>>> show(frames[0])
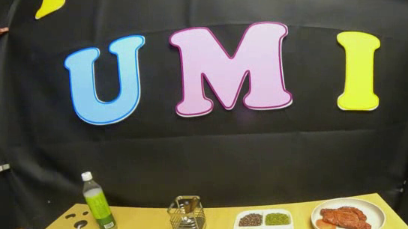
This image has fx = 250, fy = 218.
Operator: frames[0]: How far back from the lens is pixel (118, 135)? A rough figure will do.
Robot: 85 cm
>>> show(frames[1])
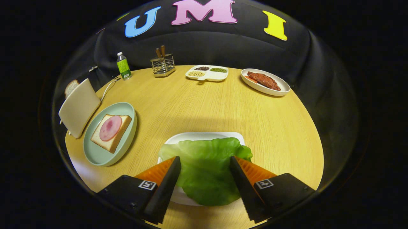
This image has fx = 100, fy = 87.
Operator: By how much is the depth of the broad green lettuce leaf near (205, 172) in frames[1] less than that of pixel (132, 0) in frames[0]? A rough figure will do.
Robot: 67 cm
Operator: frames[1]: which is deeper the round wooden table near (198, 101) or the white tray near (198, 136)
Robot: the round wooden table
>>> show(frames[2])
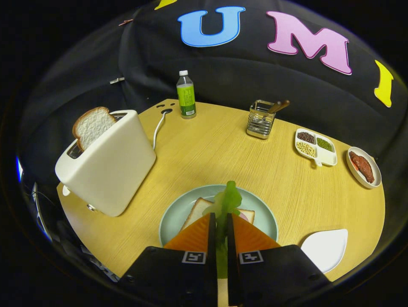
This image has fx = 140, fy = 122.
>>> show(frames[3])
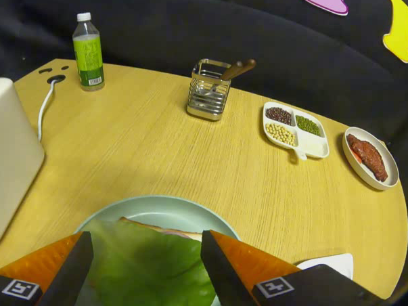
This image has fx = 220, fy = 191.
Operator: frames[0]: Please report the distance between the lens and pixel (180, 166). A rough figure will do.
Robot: 83 cm
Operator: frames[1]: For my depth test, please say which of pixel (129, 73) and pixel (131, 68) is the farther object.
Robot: pixel (131, 68)
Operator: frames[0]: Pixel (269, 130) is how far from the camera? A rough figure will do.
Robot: 77 cm
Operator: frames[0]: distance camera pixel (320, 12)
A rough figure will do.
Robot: 70 cm
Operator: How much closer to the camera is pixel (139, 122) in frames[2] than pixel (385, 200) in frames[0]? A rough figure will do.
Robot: 44 cm
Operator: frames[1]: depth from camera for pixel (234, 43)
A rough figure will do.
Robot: 41 cm
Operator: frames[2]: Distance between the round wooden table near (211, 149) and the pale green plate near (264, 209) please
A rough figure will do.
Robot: 24 cm
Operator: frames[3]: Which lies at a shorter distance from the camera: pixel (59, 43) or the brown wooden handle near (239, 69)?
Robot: the brown wooden handle near (239, 69)
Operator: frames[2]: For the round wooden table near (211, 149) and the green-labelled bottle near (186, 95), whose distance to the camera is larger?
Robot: the green-labelled bottle
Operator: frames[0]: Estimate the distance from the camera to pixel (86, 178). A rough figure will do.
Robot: 66 cm
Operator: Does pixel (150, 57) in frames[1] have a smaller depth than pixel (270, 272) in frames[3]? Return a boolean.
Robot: false
